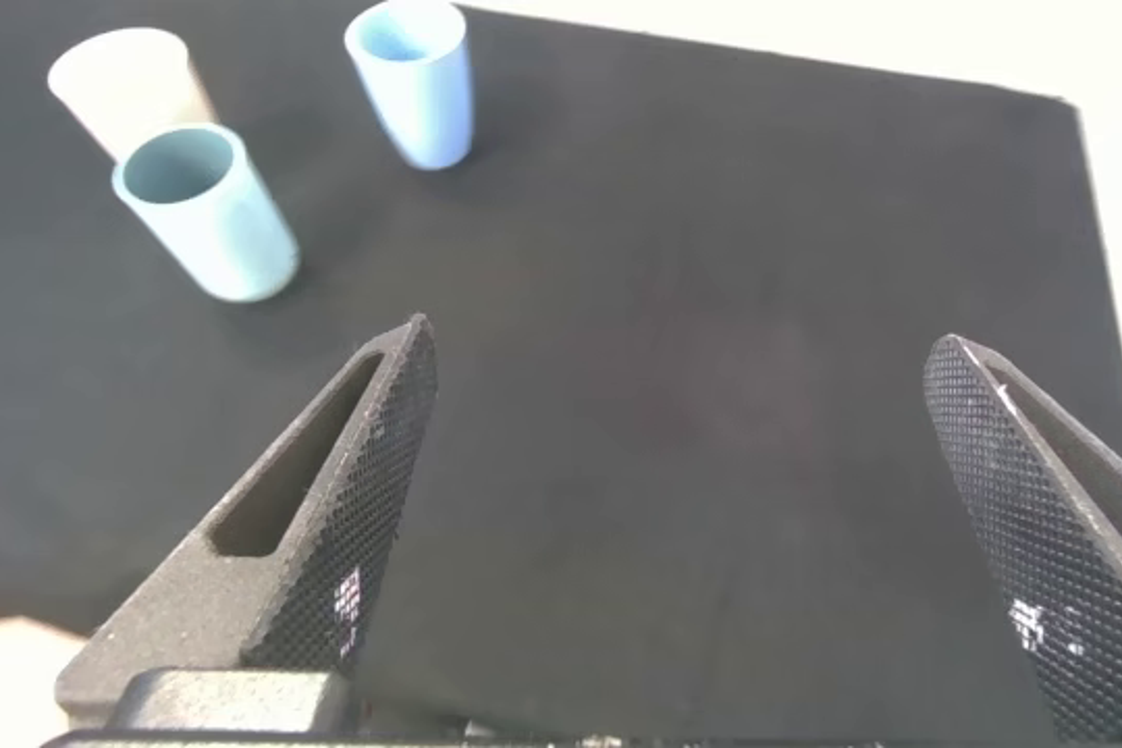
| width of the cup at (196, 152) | 7.4 cm |
